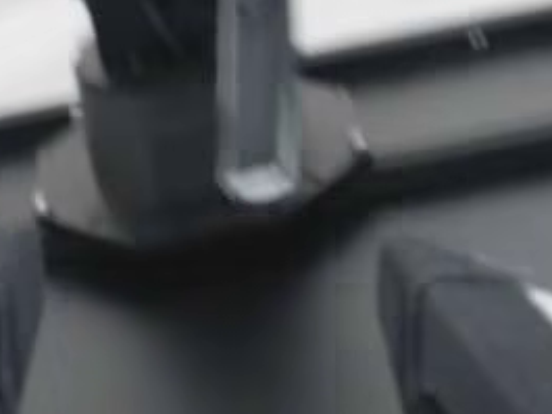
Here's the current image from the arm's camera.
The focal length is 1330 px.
the spot at pixel (311, 290) z distance from camera (centimetres) ... 70.6
the spot at pixel (523, 3) distance to camera (centimetres) ... 99.3
point-to-point distance the spot at pixel (184, 88)–the spot at pixel (511, 23) (centimetres) ... 32.0
farther object (the spot at pixel (190, 340) | the spot at pixel (511, 23)) ... spot at pixel (511, 23)
depth at the spot at pixel (378, 34) (centimetres) ... 99.1
the spot at pixel (230, 360) depth (from camera) (centimetres) ... 65.9
range to the spot at pixel (184, 88) (centimetres) ... 73.1
3D distance between the spot at pixel (378, 34) and the spot at pixel (311, 290) (centimetres) ... 33.7
